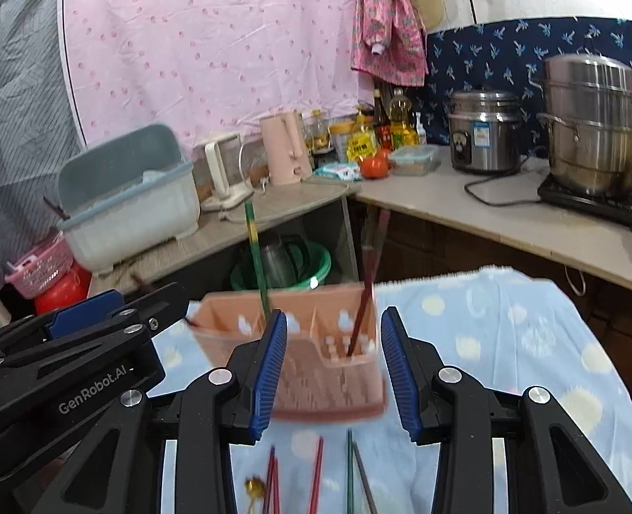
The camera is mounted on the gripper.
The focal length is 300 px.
**Question:** Tell me how far into the scene the point at (267, 343) sits, measured from the camera. Roughly is fine.
**Answer:** I'd estimate 0.10 m.

**Question:** Which of the point at (317, 118) and the point at (515, 64) is the camera farther from?
**Answer:** Probably the point at (317, 118).

**Question:** Going by depth from the camera, is the point at (261, 169) the nearer one relative to the point at (75, 166)? (yes/no)
**Answer:** no

**Question:** Now determine: the point at (218, 307) or the point at (249, 48), which is farther from the camera?
**Answer:** The point at (249, 48) lies farther out.

**Question:** how far apart the point at (317, 118) and the point at (267, 343)
Roughly is fine.
**Answer:** Around 1.20 m.

**Question:** How distant is the point at (75, 166) from the point at (218, 307)? Roughly is fine.
**Answer:** Roughly 0.71 m.

